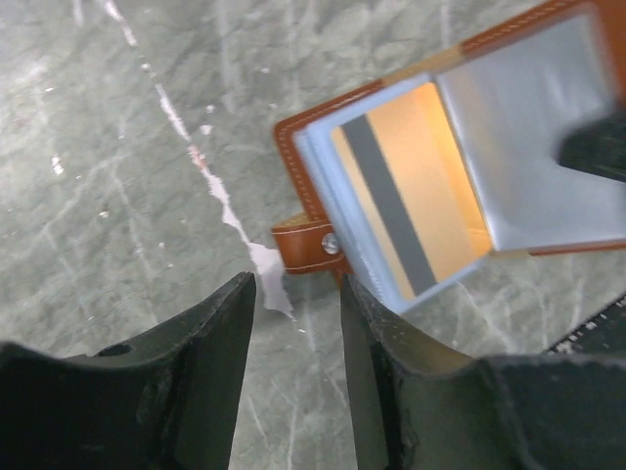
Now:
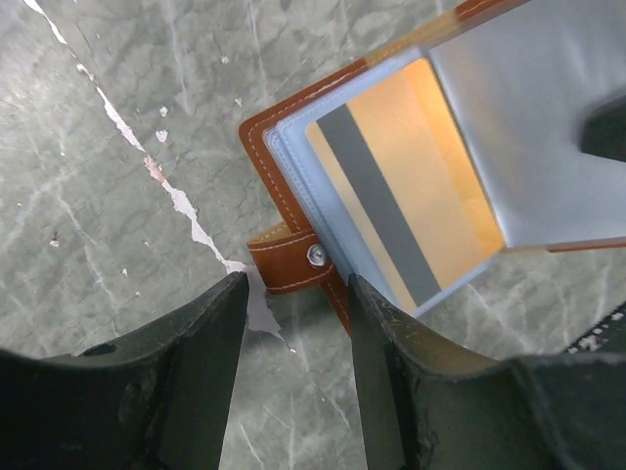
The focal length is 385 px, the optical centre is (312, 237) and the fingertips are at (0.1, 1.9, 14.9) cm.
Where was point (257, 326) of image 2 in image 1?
[272, 306]
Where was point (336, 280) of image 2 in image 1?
[345, 268]
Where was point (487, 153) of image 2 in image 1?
[481, 165]
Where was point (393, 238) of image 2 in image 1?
[397, 232]
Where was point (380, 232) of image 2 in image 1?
[388, 228]
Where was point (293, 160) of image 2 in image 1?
[318, 157]
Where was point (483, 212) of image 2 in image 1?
[476, 218]
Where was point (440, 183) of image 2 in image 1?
[441, 189]
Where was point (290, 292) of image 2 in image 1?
[305, 273]
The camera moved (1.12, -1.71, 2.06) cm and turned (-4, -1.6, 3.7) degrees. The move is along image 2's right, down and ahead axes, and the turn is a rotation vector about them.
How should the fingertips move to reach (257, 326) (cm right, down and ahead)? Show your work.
Same point in image 1: (272, 306)
Lens distortion: small
Without the rotation = (272, 306) rotated by (4, 1.6, -3.7) degrees = (287, 280)
Shift in y = 280 − 326 = -46 px
Pixels from centre = 280 − 237 = 43 px
Depth = (focal length × move down − pixels from centre × move ahead) ÷ shift = (385 × (-1.71) − 43 × 2.06) ÷ (-46) = (-658.35 − 88.58) ÷ (-46) = -746.93 ÷ (-46) = 16.2 cm
Right of the camera = (x − centre x) × depth ÷ focal length = (257 − 312) × 16.2 ÷ 385 = -2.3 cm
Down from the camera = (y − centre y) × depth ÷ focal length = (326 − 237) × 16.2 ÷ 385 = 3.7 cm
From the fingertips = (right, down, depth) − fingertips = (-2.3, 3.7, 16.2) − (0.1, 1.9, 14.9) = (-2.4, 1.8, 1.3) cm
Would the fingertips close on that exact spot? no
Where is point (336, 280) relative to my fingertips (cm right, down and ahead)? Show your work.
Same point in image 1: (345, 268)
Lens distortion: small
Without the rotation = (345, 268) rotated by (4, 1.6, -3.7) degrees = (357, 239)
Shift in y = 239 − 280 = -41 px
Pixels from centre = 239 − 237 = 2 px
Depth = (focal length × move down − pixels from centre × move ahead) ÷ shift = (385 × (-1.71) − 2 × 2.06) ÷ (-41) = (-658.35 − 4.12) ÷ (-41) = -662.47 ÷ (-41) = 16.2 cm
Right of the camera = (x − centre x) × depth ÷ focal length = (336 − 312) × 16.2 ÷ 385 = 1.0 cm
Down from the camera = (y − centre y) × depth ÷ focal length = (280 − 237) × 16.2 ÷ 385 = 1.8 cm
From the fingertips = (right, down, depth) − fingertips = (1.0, 1.8, 16.2) − (0.1, 1.9, 14.9) = (0.9, -0.1, 1.3) cm
Would the fingertips close on that exact spot? maybe
